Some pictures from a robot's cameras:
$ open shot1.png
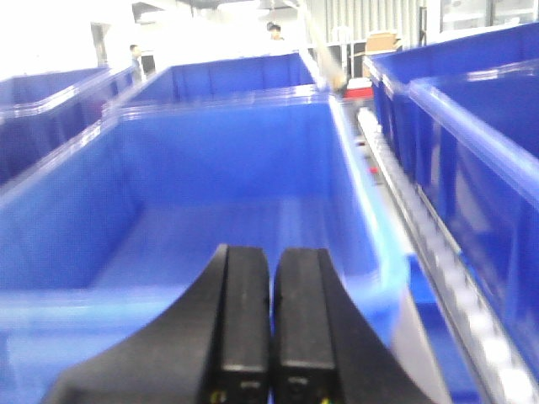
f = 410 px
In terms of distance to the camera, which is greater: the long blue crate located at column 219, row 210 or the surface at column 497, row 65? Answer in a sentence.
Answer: The surface at column 497, row 65 is the farther one.
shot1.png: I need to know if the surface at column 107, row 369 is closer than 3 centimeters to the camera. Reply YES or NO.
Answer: NO
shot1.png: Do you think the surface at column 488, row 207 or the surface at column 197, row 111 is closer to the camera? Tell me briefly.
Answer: Closer: the surface at column 488, row 207
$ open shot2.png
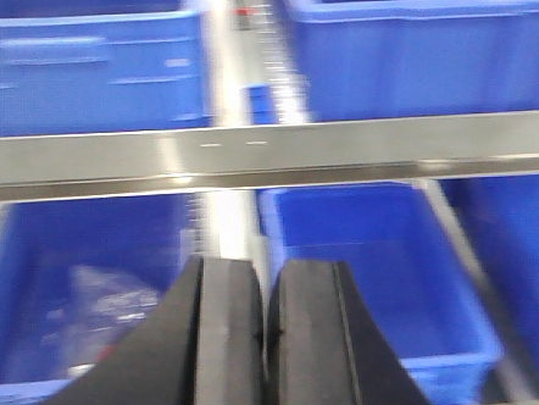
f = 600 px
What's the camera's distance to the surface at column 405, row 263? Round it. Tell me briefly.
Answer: 116 centimeters from the camera.
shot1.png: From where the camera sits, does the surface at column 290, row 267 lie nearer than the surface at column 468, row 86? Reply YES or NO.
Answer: YES
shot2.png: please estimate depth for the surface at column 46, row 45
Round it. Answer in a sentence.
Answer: It's about 63 centimeters away.
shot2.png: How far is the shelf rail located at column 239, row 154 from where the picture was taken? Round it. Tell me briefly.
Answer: Roughly 68 centimeters.
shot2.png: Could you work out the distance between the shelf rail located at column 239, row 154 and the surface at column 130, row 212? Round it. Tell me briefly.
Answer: Somewhere around 59 centimeters.
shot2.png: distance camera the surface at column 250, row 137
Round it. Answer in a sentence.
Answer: I'd say 68 centimeters.
